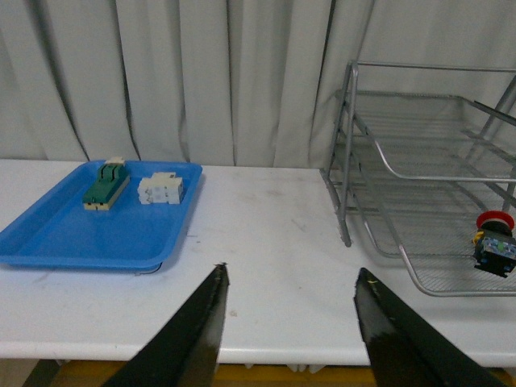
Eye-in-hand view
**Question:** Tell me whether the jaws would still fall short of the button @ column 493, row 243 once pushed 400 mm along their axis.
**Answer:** nope

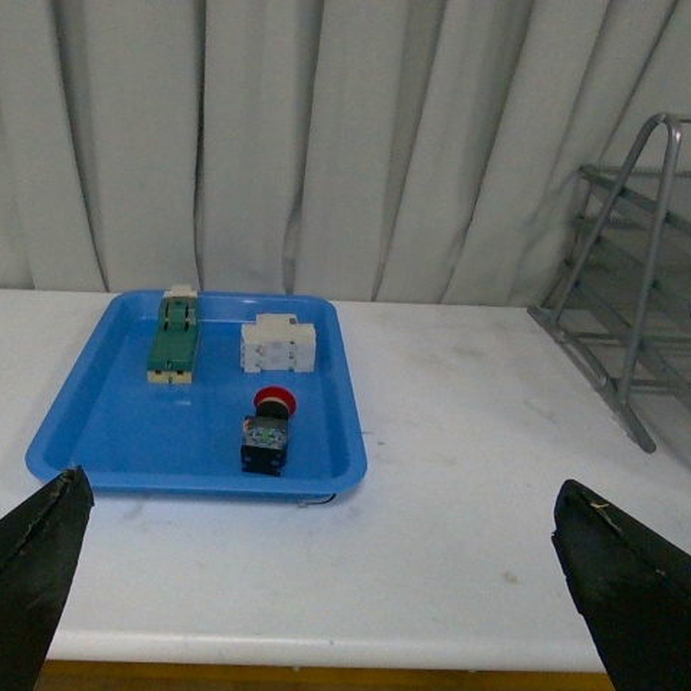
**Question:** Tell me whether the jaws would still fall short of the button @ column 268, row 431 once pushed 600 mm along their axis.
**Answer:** nope

